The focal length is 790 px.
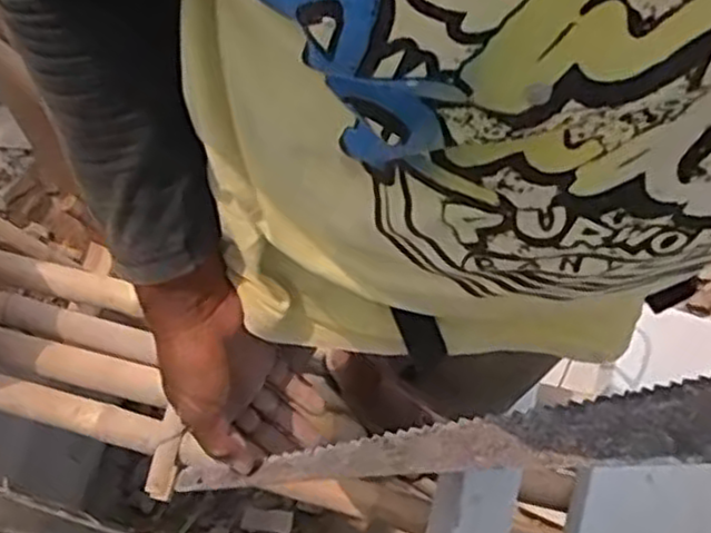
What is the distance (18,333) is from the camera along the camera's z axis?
51.64 inches

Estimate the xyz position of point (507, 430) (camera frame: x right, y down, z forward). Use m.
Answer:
(0.088, 0.098, 0.477)

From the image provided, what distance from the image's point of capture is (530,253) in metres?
0.319

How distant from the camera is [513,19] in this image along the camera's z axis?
19.6cm

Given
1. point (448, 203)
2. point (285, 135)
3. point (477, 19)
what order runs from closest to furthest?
point (477, 19) → point (448, 203) → point (285, 135)

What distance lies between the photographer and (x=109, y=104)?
400mm

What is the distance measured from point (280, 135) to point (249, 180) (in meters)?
0.054

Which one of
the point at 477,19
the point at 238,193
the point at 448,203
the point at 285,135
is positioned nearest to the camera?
the point at 477,19

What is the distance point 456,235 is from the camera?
0.324m

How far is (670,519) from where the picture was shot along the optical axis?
1.222 meters

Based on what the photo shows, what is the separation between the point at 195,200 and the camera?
1.486ft

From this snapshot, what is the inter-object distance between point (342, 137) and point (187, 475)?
319mm

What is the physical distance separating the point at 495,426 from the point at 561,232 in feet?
0.679

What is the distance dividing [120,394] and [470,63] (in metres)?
1.182

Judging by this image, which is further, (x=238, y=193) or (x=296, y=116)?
(x=238, y=193)

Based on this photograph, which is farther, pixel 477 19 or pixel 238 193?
pixel 238 193

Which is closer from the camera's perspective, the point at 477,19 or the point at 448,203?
the point at 477,19

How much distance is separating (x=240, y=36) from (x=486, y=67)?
0.469 ft

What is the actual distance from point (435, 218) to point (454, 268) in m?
0.033

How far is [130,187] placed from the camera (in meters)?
0.430

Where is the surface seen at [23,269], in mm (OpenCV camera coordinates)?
(-624, 7, 1429)

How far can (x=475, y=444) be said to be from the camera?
0.475 m

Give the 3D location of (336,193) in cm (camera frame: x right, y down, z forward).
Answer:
(-1.0, -3.1, 35.2)
